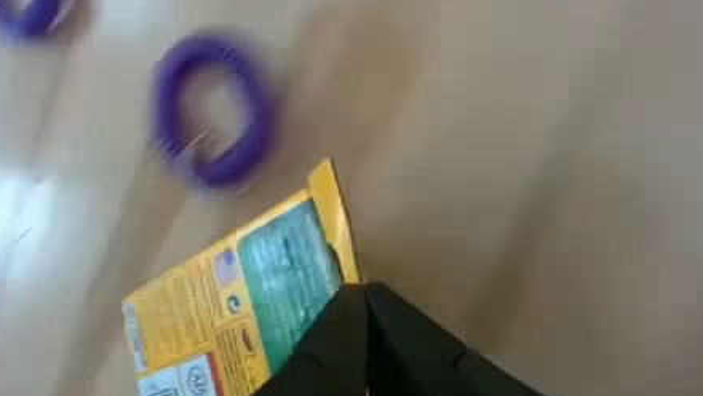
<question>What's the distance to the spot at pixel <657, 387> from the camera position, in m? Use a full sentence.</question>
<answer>Seen from the camera, the spot at pixel <657, 387> lies at a depth of 0.131 meters.</answer>
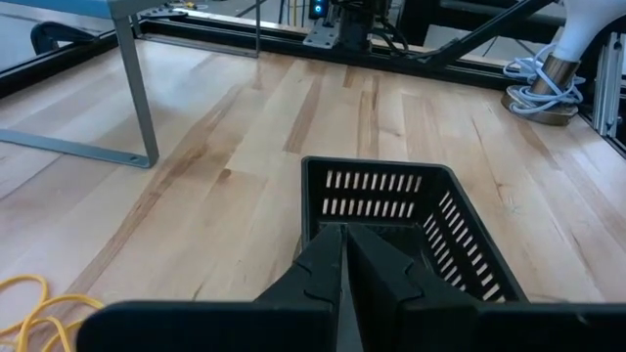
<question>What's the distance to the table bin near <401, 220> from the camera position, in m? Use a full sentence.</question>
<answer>Seen from the camera, the table bin near <401, 220> lies at a depth of 0.251 meters.</answer>
